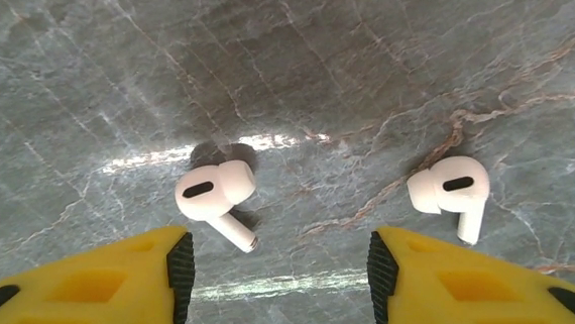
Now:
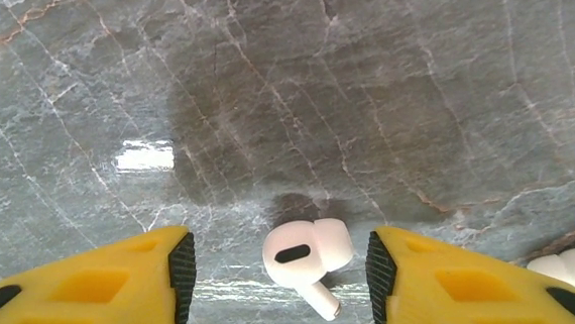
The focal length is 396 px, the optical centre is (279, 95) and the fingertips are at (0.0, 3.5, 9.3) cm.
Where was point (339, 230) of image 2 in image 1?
[242, 170]
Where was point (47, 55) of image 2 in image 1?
out of view
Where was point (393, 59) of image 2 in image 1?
[258, 13]
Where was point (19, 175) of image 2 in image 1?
out of view
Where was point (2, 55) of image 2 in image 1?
out of view
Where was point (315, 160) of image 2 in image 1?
[212, 110]
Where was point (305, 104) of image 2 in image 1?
[194, 62]
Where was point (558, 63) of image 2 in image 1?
[390, 1]
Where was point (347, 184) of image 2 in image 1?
[244, 128]
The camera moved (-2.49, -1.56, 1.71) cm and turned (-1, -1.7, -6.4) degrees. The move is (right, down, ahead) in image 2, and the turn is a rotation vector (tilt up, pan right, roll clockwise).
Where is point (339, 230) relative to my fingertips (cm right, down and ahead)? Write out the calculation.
Match in image 1: (242, 170)
Lens distortion: small
With the camera's turn undone = (242, 170) rotated by (1, 1.7, 6.4) degrees = (246, 159)
Parallax in x = 246 - 339 = -93 px
Pixels from centre = 246 - 279 = -33 px
Depth = (focal length * move right - pixels from centre * move ahead) / parallax = (396 * (-2.49) - (-33) * 1.71) / (-93) = (-986.04 - (-56.43)) / (-93) = -929.61 / (-93) = 10.0 cm
Right of the camera = (x - centre x) * depth / focal length = (339 - 279) * 10.0 / 396 = 1.5 cm
Down from the camera = (y - centre y) * depth / focal length = (230 - 95) * 10.0 / 396 = 3.4 cm
From the fingertips = (right, down, depth) - fingertips = (1.5, 3.4, 10.0) - (0.0, 3.5, 9.3) = (1.5, -0.1, 0.7) cm
Between the fingers? maybe
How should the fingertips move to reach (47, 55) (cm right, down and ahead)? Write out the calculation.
Match in image 1: out of view, so can't triangulate
Depth ≈ 9.3 cm
Right of the camera = (x - centre x) * depth / focal length = (47 - 279) * 9.3 / 396 = -5.4 cm
Down from the camera = (y - centre y) * depth / focal length = (55 - 95) * 9.3 / 396 = -0.9 cm
From the fingertips = (right, down, depth) - fingertips = (-5.4, -0.9, 9.3) - (0.0, 3.5, 9.3) = (-5.4, -4.4, 0.0) cm
Between the fingers? no
